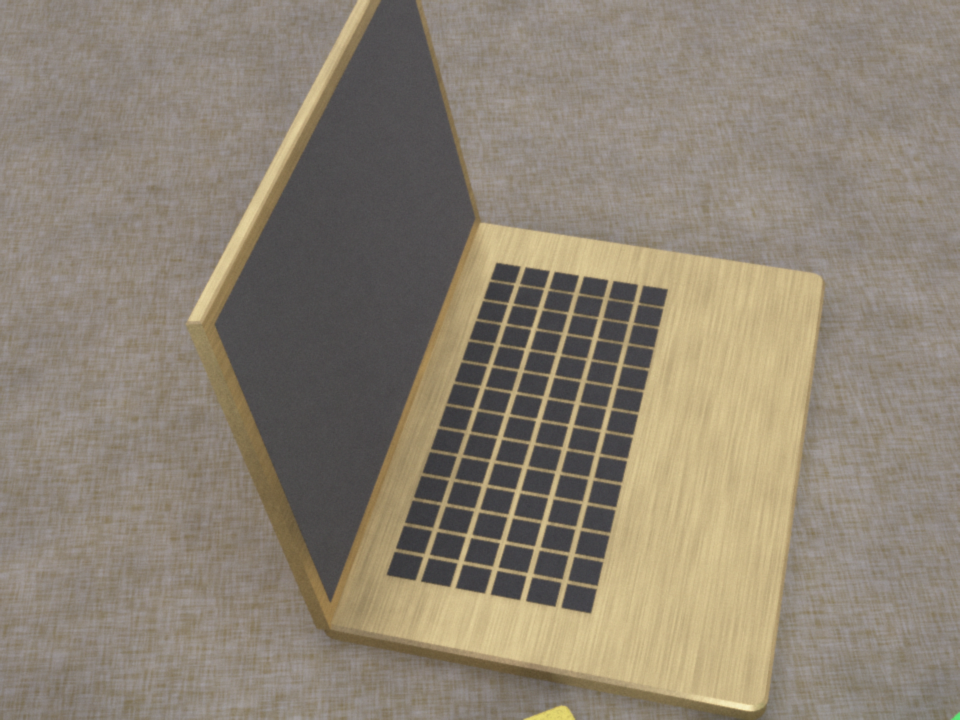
* **farther one between the point at 285,221 and the laptop located at 505,407:** the laptop located at 505,407
* **measured depth of the point at 689,606:** 908 mm
* **distance from the laptop located at 505,407 to the point at 697,482:** 122 mm
* **measured depth of the point at 646,79:** 1278 mm
* **the point at 555,348–the point at 646,79 distance:** 314 mm
* **the point at 155,282 depth:** 1112 mm
